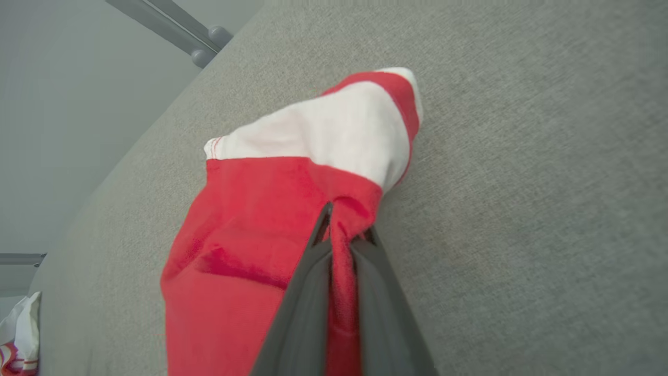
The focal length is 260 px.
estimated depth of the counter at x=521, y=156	5.1 inches.
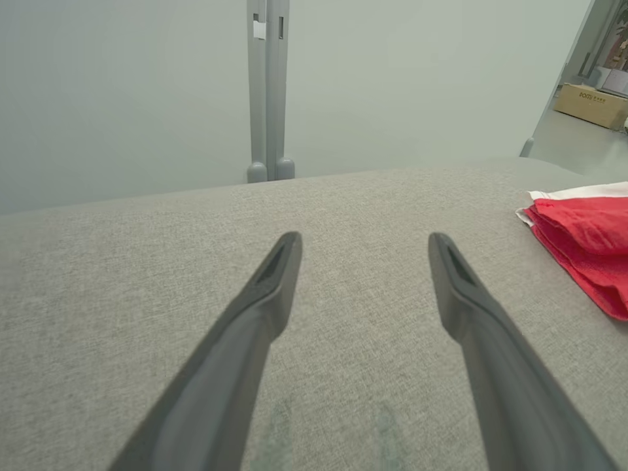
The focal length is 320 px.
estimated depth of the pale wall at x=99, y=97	18.5 inches.
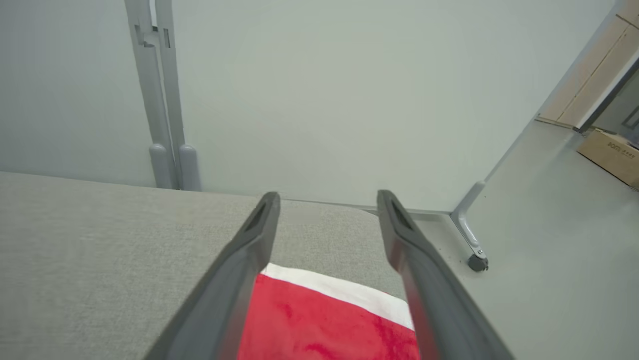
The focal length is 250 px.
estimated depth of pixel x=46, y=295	7.6 inches.
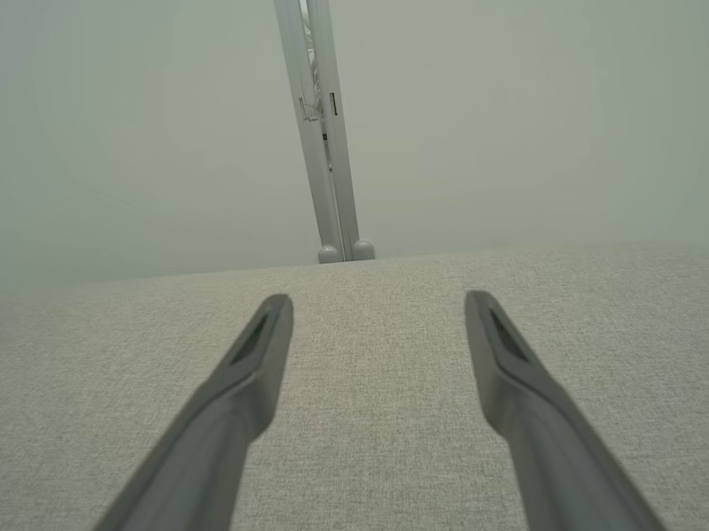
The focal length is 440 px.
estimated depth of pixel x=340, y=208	26.5 inches.
